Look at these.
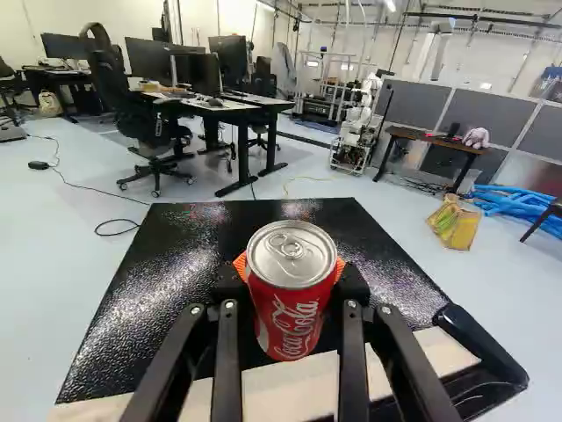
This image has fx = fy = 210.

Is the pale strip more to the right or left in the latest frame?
Right.

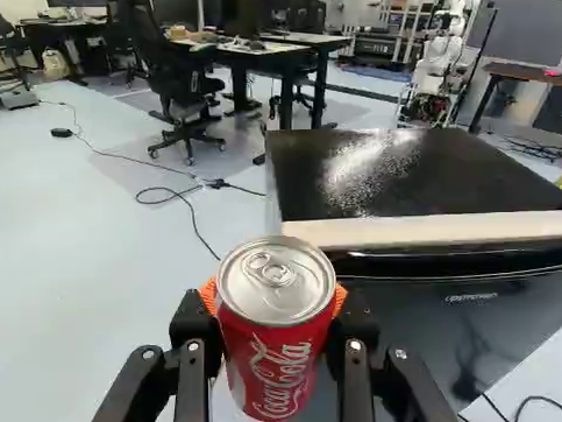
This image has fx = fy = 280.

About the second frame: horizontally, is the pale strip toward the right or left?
Right.

